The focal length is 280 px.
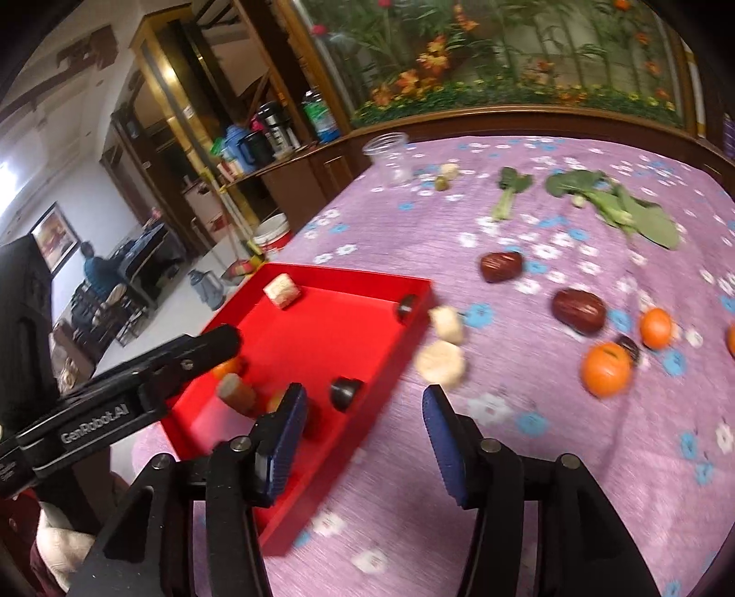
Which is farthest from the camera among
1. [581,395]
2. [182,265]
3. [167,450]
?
[182,265]

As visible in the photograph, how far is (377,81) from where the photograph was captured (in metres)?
1.01

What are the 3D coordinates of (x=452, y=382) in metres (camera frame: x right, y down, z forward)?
(0.056, 0.041, 0.169)

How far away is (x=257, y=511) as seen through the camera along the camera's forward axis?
16.0 cm

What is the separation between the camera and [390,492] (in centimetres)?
14.9

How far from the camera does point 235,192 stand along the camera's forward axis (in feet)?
5.92

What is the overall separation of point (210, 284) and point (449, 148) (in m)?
1.96

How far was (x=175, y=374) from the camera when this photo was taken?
10.0cm

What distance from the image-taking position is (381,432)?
18.1 cm

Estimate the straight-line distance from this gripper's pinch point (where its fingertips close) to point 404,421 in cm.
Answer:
6.7

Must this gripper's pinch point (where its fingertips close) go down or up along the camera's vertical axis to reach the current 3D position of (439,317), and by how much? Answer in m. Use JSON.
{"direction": "up", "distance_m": 0.036}

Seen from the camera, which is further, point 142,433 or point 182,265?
point 182,265

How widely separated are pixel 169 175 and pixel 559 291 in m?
4.03

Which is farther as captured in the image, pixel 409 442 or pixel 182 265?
pixel 182 265

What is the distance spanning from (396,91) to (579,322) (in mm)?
1363

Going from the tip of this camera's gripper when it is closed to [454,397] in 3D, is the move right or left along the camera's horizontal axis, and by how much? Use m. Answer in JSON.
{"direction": "right", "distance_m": 0.061}

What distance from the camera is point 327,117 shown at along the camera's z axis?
46.91 inches

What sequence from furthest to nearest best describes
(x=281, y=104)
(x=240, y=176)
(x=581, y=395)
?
(x=240, y=176), (x=281, y=104), (x=581, y=395)

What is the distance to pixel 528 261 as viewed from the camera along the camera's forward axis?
23.2cm

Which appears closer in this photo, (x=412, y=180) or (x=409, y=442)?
(x=409, y=442)

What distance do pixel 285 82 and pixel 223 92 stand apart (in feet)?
2.66

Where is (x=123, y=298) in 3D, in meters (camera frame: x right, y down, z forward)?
(-2.876, -0.228, 2.482)

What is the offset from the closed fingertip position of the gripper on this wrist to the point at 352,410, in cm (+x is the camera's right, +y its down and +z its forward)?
(-0.8, 2.0, 3.5)

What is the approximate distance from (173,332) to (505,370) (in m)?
2.65

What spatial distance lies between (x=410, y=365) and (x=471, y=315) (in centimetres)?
6.5

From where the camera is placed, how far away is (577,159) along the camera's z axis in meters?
0.33

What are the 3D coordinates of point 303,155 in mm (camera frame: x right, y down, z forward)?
(-315, -856, 1294)
